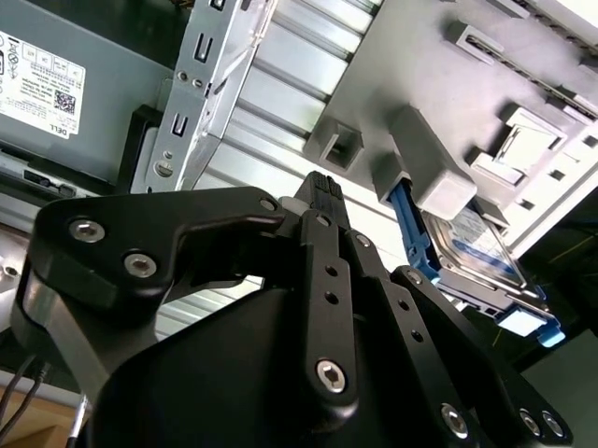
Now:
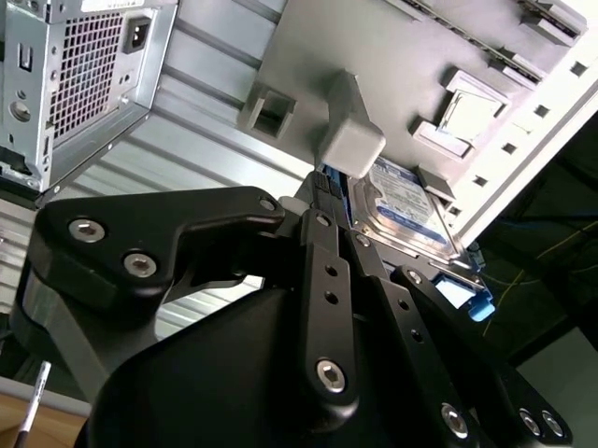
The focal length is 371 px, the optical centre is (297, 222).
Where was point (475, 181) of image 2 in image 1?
[521, 205]
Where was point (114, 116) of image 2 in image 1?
[196, 149]
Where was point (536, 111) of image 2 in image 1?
[585, 141]
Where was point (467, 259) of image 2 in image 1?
[533, 287]
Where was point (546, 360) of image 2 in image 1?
[556, 362]
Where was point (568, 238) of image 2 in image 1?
[581, 243]
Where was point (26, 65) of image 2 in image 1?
[178, 131]
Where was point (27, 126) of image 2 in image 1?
[168, 180]
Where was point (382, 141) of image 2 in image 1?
[475, 189]
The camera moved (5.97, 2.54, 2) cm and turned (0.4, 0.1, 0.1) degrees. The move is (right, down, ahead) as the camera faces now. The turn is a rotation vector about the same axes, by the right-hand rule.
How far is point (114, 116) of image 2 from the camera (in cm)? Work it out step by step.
Same point in image 1: (196, 149)
Lens distortion: small
With the camera's turn undone = (196, 149) rotated by (-0.4, -0.1, -0.1) degrees = (195, 152)
Parallax in x = 195 - 114 = 81 px
Pixels from centre = 195 - 297 = -102 px
Depth = (focal length * move right - pixels from centre * move ahead) / parallax = (371 * 5.97 - (-102) * 2) / 81 = (2214.87 - (-204)) / 81 = 2418.87 / 81 = 29.9 cm
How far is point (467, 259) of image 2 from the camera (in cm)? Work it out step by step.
Same point in image 1: (533, 287)
Lens distortion: small
With the camera's turn undone = (533, 287) rotated by (-0.4, -0.1, -0.1) degrees = (532, 289)
Parallax in x = 532 - 467 = 65 px
Pixels from centre = 532 - 297 = 235 px
Depth = (focal length * move right - pixels from centre * move ahead) / parallax = (371 * 5.97 - 235 * 2) / 65 = (2214.87 - 470) / 65 = 1744.87 / 65 = 26.8 cm
